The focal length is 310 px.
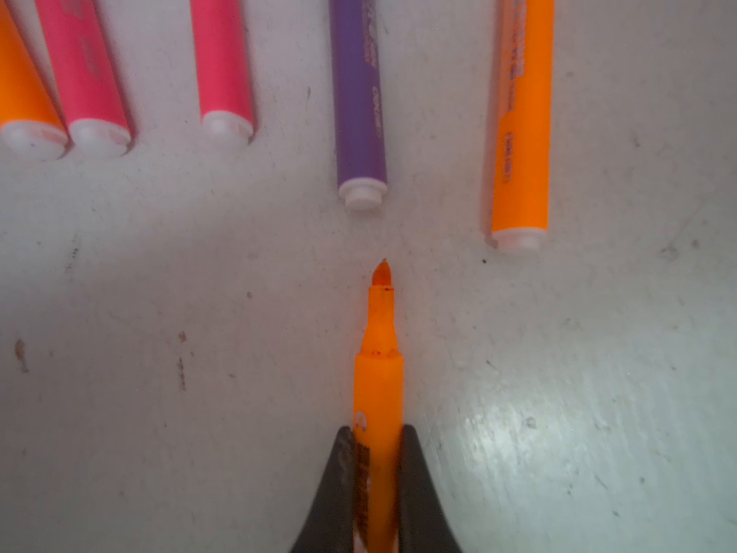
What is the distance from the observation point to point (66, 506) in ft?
0.331

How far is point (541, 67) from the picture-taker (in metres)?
0.091

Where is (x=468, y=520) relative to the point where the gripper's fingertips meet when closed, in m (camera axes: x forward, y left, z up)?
(0.002, -0.031, -0.023)

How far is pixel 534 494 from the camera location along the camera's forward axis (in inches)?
3.82

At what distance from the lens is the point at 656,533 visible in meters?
0.094

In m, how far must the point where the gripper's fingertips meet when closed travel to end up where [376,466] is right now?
0.011

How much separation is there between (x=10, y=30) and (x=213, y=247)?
0.097 m

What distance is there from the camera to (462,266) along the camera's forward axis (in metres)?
0.101

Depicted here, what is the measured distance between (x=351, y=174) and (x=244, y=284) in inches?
1.92

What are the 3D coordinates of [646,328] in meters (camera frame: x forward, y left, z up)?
(0.098, -0.088, -0.015)

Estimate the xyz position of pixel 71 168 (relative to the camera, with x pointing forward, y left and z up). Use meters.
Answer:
(0.107, 0.103, 0.035)

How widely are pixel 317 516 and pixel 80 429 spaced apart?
92 millimetres

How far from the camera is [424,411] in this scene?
100 mm

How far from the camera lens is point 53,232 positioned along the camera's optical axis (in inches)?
4.16

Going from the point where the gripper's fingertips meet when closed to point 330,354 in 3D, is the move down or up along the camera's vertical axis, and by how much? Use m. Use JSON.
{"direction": "up", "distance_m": 0.025}

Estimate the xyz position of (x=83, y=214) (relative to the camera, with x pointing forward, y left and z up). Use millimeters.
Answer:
(106, 98, 20)

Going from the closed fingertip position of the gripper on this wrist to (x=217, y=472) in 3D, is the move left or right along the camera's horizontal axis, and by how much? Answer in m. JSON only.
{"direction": "left", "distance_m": 0.049}

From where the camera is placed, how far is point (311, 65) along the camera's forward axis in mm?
106

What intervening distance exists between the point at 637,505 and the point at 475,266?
0.083 meters

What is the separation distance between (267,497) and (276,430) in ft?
0.063

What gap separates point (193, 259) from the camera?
0.341 feet

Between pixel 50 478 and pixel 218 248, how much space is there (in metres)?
0.088
